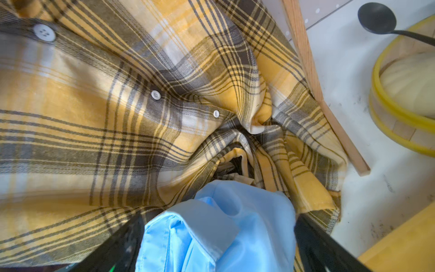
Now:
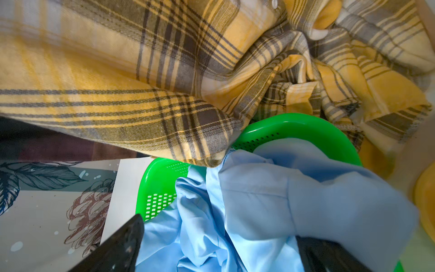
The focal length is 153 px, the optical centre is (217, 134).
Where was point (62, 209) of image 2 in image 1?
out of view
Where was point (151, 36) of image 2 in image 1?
[104, 167]
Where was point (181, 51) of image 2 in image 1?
[133, 168]
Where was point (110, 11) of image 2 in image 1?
[68, 163]
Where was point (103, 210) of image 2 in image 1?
out of view
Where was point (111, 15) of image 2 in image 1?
[69, 165]
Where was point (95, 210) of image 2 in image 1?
out of view
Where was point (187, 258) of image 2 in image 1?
out of view
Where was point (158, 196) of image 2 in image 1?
out of view
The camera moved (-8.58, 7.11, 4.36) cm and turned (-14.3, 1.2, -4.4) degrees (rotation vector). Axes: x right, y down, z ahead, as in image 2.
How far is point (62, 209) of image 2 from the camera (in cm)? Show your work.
Match in image 1: out of view, so can't triangulate
Estimated depth ≈ 55.7 cm
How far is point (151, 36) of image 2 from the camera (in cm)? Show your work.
Match in image 1: (104, 167)
Lens distortion: small, but non-square pixels can throw off triangulation
Estimated depth ≈ 15.6 cm
